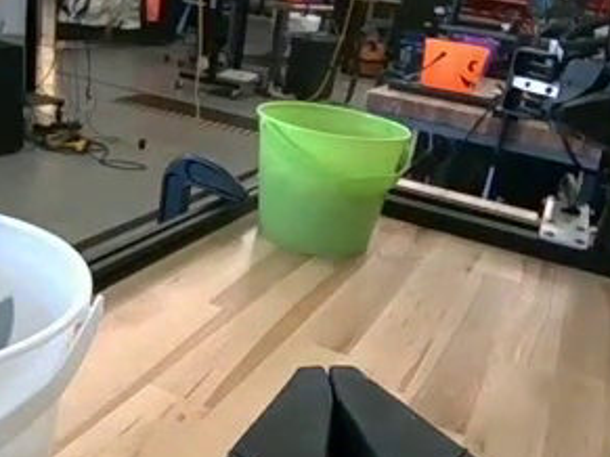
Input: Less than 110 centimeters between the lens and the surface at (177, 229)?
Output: yes
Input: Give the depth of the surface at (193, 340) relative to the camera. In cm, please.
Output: The camera sees the surface at (193, 340) at a depth of 45.0 centimeters.
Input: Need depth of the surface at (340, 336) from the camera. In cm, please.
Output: In this image, the depth of the surface at (340, 336) is roughly 49.2 centimeters.
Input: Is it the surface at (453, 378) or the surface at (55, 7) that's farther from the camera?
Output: For the surface at (453, 378) versus the surface at (55, 7), the deeper object is the surface at (55, 7).
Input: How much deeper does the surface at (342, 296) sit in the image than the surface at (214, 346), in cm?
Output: The depth of the surface at (342, 296) exceeds that of the surface at (214, 346) by 11.1 centimeters.
